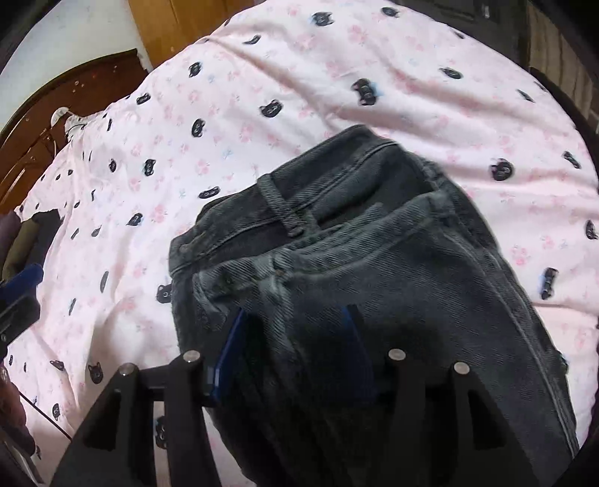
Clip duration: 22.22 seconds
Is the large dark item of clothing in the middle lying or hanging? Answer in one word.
Lying
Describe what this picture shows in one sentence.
A pair of dark jeans lies on a bed with a pale pink patterned sheet, with black gripper parts in the foreground.
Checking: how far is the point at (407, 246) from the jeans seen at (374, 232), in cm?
Straight line: 2.0 cm.
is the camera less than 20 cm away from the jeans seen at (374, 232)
Yes
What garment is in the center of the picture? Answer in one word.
Jeans
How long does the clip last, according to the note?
22.22 seconds
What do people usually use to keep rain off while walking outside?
An umbrella
